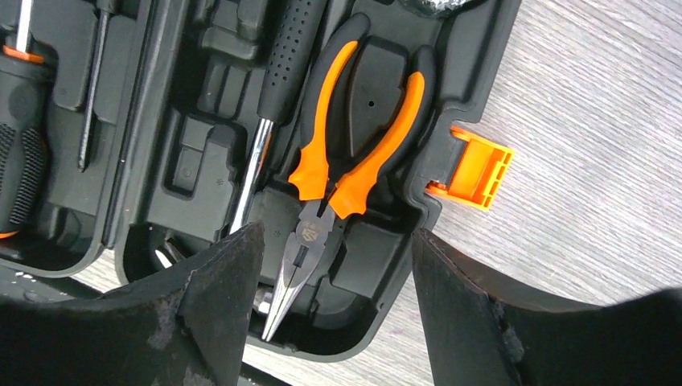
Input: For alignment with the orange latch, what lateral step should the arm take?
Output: 0.076 m to the right.
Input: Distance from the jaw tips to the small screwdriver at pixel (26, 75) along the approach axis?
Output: Approximately 0.063 m.
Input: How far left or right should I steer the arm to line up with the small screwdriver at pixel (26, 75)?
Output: 0.145 m to the left.
